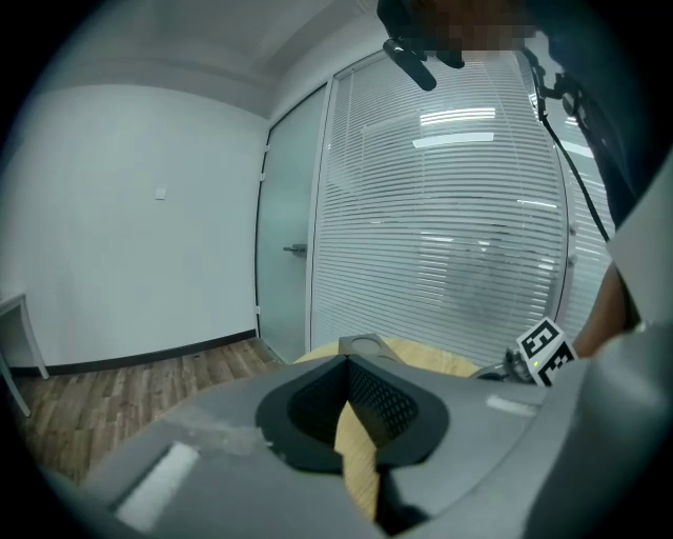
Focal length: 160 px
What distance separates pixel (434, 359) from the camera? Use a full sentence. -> From the look of it, pixel (434, 359) is 41 centimeters from the camera.
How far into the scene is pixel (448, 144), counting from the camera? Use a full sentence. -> The scene depth at pixel (448, 144) is 43 centimeters.
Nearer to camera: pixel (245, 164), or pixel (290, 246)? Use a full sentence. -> Comparing how far pixel (245, 164) and pixel (290, 246) are from the camera, the nearer is pixel (290, 246).
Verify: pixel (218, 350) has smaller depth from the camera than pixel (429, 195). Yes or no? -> No
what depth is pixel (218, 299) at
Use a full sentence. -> Relative to the camera, pixel (218, 299) sits at a depth of 125 centimeters.
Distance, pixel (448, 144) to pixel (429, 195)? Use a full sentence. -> The straight-line distance between pixel (448, 144) and pixel (429, 195) is 22 centimeters.
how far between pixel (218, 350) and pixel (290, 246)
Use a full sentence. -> Measured in 3D, the distance from pixel (218, 350) to pixel (290, 246) is 127 centimeters.
